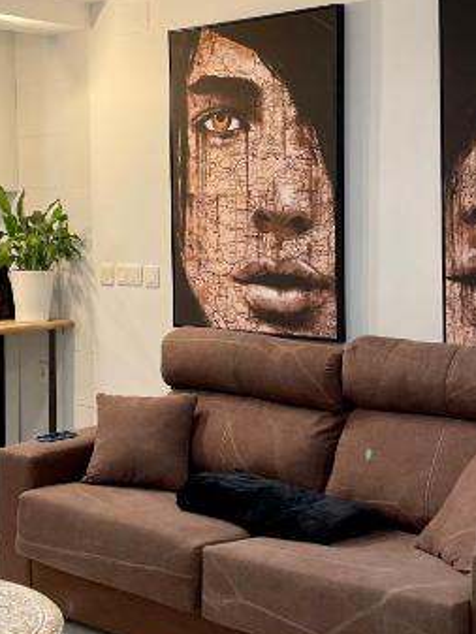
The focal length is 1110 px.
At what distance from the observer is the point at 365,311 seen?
4227mm

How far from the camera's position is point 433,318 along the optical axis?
4.03 m

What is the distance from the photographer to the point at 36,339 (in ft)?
18.1

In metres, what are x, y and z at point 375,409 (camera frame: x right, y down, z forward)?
(0.47, 0.31, 3.84)

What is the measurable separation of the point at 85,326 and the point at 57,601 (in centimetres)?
170

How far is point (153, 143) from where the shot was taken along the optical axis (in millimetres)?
4906

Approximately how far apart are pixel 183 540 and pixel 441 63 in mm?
1871

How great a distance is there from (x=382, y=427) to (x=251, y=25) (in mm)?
1730

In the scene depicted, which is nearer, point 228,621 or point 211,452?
point 228,621

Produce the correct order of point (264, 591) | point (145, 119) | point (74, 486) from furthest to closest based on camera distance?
point (145, 119)
point (74, 486)
point (264, 591)

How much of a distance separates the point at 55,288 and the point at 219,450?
1670mm

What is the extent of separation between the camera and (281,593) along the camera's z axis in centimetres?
312

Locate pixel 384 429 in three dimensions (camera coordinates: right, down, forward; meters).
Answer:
(0.49, 0.38, 3.76)

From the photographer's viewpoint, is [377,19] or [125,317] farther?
[125,317]

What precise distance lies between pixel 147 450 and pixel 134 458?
5 centimetres

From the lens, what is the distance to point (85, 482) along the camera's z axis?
4.03 meters

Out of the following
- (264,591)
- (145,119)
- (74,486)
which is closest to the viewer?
(264,591)

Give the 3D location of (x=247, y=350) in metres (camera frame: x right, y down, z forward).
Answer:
(0.03, 0.12, 4.11)

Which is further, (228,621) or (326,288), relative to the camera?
(326,288)

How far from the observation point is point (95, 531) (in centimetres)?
361

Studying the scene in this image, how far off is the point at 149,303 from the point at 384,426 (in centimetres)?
155

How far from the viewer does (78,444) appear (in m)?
4.14

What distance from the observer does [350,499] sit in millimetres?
3720
